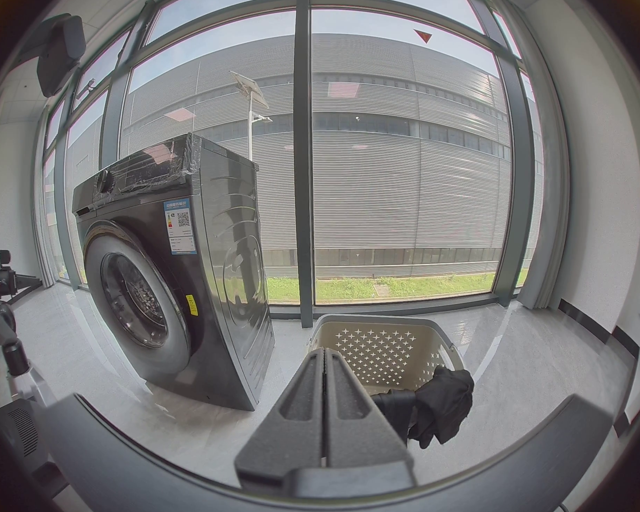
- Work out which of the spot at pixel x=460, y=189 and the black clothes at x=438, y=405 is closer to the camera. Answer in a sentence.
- Looking at the spot at pixel x=460, y=189 and the black clothes at x=438, y=405, what sits nearer the lens is the black clothes at x=438, y=405.
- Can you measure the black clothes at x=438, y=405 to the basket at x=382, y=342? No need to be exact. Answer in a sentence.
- From the black clothes at x=438, y=405 to the basket at x=382, y=342 it is 299mm.
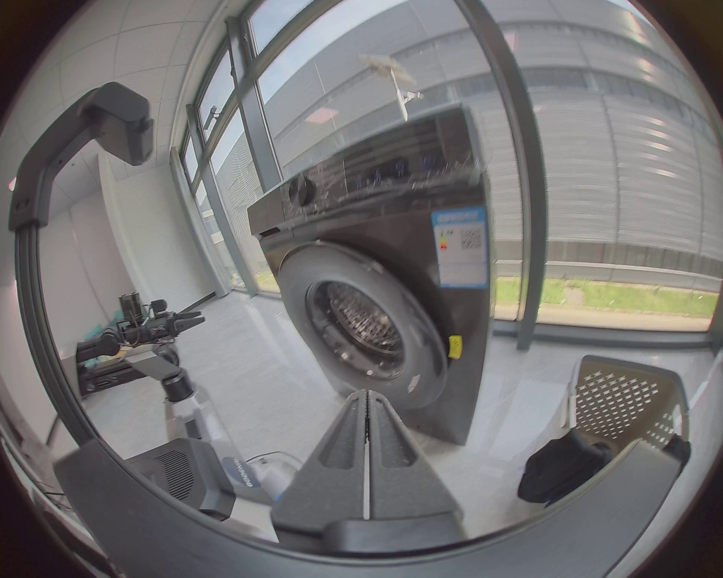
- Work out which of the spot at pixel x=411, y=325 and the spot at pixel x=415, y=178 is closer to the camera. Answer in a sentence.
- Looking at the spot at pixel x=411, y=325 and the spot at pixel x=415, y=178, what sits nearer the lens is the spot at pixel x=415, y=178.
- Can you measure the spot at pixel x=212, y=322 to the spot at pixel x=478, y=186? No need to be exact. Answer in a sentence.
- From the spot at pixel x=212, y=322 to the spot at pixel x=478, y=186 it is 2863mm.
